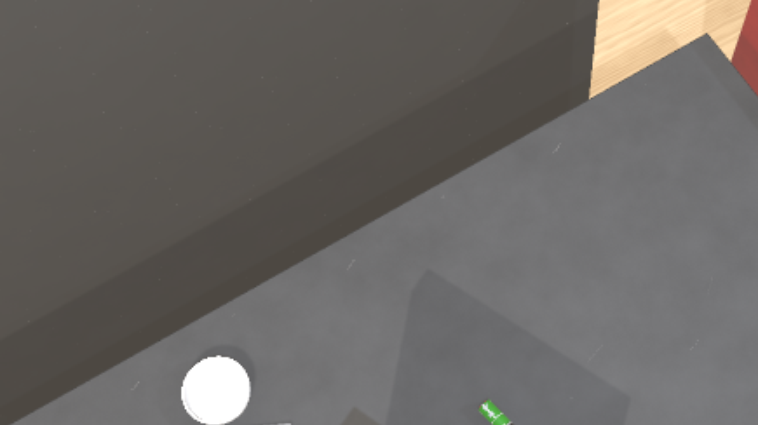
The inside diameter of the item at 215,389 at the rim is 0.06 metres.
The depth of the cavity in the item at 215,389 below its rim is 0.01 metres.
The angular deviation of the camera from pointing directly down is 24°.
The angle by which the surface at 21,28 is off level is 90°.
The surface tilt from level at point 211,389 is 0°.
